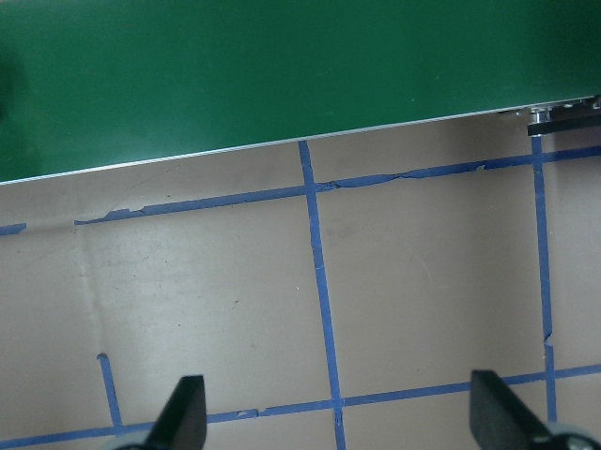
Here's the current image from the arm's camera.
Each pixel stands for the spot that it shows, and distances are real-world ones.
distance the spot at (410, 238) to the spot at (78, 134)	33.1 cm.
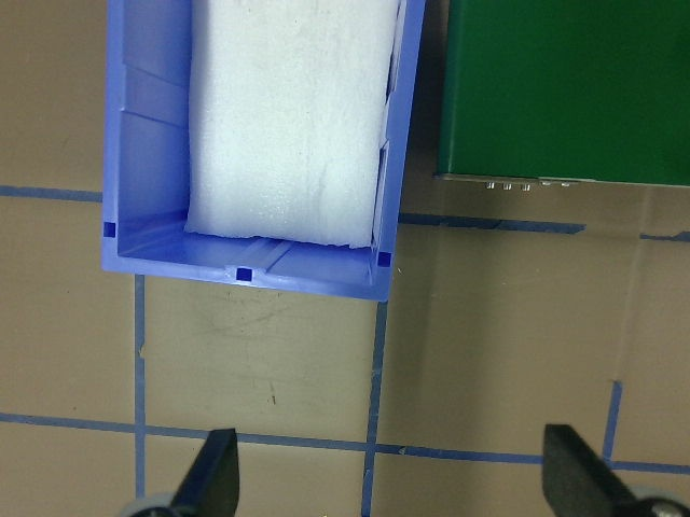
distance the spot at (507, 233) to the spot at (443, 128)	13.4 cm.
